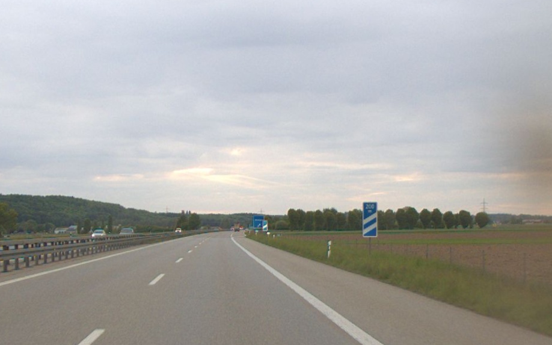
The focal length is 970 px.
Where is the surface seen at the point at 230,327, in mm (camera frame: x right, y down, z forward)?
(-725, 2358, 15451)

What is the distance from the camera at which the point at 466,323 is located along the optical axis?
654 inches

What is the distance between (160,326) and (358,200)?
29.2 m

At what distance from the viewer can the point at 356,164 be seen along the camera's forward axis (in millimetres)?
44109

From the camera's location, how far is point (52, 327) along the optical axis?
585 inches

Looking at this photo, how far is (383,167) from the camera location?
4422 centimetres

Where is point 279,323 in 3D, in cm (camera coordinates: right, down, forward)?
(6, 240, 1606)

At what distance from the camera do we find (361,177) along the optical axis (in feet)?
144

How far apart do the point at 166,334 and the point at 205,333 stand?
0.59 metres

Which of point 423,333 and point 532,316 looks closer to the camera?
point 423,333

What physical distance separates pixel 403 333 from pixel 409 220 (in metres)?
29.2

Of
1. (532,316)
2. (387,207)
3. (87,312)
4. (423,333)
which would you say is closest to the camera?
(423,333)

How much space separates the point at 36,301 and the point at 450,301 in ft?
29.3

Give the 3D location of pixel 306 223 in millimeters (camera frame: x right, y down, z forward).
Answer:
(1368, 2202, 43958)

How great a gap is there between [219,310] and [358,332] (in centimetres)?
435

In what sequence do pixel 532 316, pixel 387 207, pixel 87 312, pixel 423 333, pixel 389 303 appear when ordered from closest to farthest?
pixel 423 333, pixel 532 316, pixel 87 312, pixel 389 303, pixel 387 207

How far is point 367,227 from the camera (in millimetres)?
43921

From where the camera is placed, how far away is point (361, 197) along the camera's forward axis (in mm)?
43979

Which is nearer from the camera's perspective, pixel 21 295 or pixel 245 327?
pixel 245 327

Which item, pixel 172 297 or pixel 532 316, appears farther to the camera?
pixel 172 297

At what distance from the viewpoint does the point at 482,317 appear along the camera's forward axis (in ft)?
58.9

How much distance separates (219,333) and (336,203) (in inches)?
1172

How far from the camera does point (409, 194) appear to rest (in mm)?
43943
